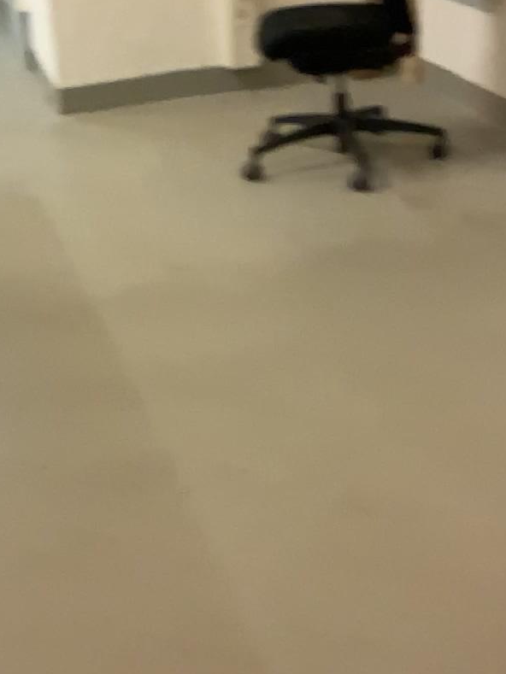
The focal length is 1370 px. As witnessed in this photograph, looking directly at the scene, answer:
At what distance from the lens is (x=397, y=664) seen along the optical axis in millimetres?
2301

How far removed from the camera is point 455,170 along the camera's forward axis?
457 cm

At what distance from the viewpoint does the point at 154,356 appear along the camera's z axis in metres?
3.43

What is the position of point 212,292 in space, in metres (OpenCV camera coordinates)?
(-0.11, -0.12, 3.78)

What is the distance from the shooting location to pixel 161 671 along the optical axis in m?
2.31

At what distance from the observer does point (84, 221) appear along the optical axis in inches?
172

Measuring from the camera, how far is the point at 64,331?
3597mm

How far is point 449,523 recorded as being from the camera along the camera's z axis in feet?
8.78

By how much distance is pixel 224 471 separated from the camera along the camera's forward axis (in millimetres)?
2896

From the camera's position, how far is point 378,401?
3.15 meters
